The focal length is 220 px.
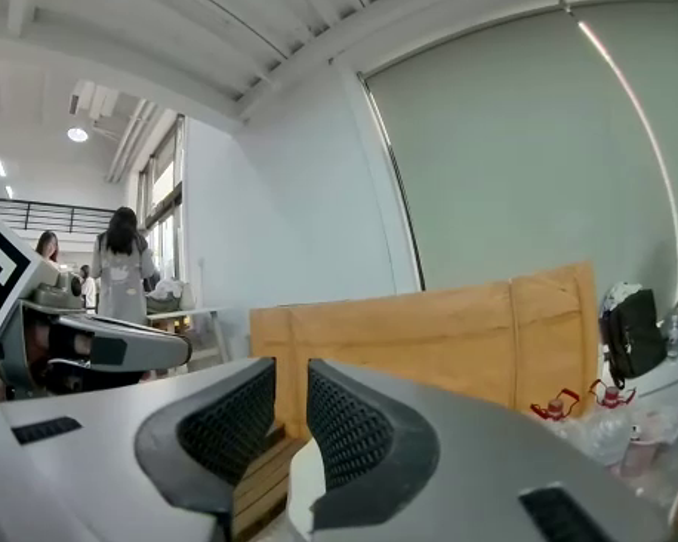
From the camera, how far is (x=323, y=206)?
4.600ft

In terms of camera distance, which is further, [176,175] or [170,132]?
[170,132]

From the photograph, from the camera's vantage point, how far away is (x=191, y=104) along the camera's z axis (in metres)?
1.31

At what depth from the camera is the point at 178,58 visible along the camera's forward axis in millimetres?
1014

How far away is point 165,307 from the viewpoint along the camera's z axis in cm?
145.6

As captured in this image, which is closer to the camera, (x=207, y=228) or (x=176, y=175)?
(x=207, y=228)

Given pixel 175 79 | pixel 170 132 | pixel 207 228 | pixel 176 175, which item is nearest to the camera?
pixel 175 79

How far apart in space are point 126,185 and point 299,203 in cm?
593.3

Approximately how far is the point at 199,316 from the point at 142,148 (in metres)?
4.71

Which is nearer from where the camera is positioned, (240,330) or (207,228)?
(240,330)

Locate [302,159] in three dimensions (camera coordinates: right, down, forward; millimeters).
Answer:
(-237, -802, 1470)

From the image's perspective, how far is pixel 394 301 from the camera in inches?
44.76

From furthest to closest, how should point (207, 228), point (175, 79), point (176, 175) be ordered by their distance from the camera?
point (176, 175) > point (207, 228) > point (175, 79)

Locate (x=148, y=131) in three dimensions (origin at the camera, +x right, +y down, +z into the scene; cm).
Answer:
(-399.0, -305.0, 315.6)

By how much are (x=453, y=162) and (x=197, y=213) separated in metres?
2.39

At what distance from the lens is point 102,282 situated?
1.00 metres

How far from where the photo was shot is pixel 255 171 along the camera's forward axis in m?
1.68

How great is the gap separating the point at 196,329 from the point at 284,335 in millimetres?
1364

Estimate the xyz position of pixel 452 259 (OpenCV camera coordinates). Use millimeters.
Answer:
(631, -54, 1224)

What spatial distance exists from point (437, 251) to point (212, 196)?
2.06 meters

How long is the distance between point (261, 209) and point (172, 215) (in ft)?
8.26

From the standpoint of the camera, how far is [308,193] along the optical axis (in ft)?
4.76

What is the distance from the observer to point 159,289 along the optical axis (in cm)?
148.8
